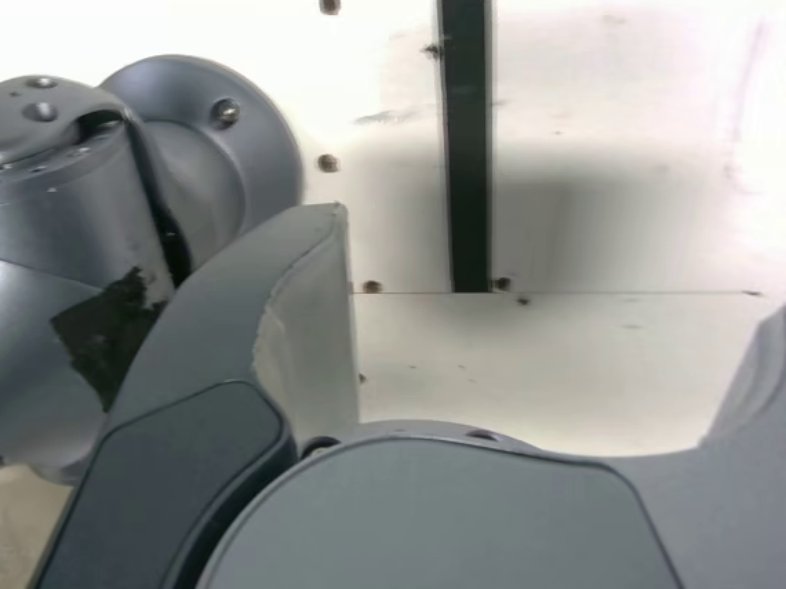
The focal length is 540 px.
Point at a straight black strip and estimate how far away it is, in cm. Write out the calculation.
Pixel: (465, 120)
Endpoints: (444, 122), (490, 122)
Size in pixels = 490 - 444 = 46 px
True size ~ 1.9 cm
Distance from the camera = focal length * true size / size in pixels = 540 * 1.9 / 46 = 22.3 cm
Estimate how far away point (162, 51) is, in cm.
22.9
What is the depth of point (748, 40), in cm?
19.1
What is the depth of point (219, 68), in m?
0.226
